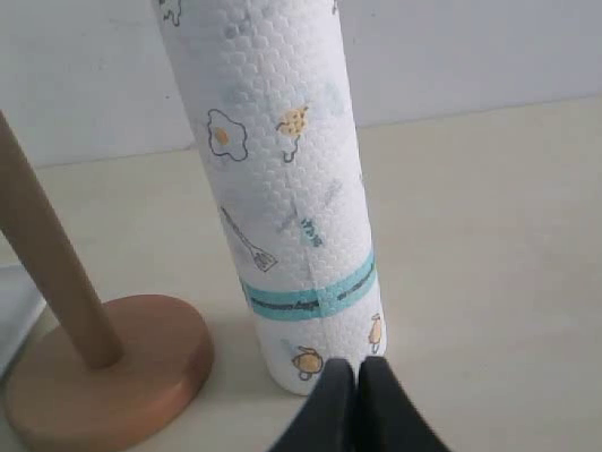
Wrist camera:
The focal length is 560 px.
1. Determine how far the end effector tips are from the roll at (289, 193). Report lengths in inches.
6.4
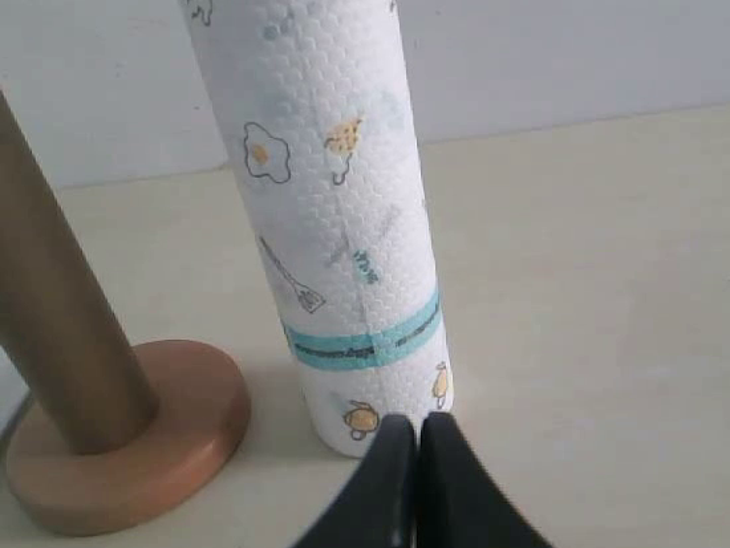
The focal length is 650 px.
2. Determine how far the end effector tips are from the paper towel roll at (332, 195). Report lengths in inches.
6.4
